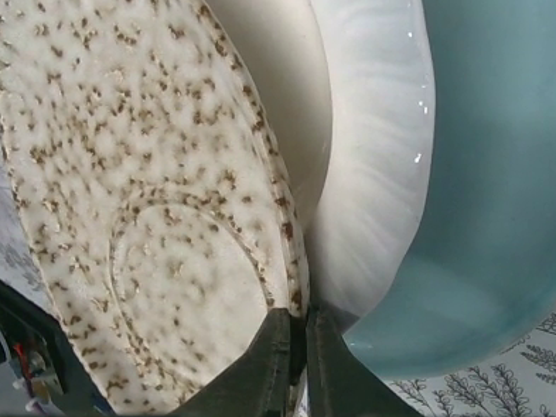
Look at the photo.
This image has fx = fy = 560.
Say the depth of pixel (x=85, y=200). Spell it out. two hundred twelve millimetres
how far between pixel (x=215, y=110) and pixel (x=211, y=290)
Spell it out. fifty-seven millimetres
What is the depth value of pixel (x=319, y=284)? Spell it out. one hundred forty-four millimetres
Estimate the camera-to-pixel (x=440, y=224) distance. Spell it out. one hundred sixty-one millimetres
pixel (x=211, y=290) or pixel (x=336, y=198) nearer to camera pixel (x=336, y=198)
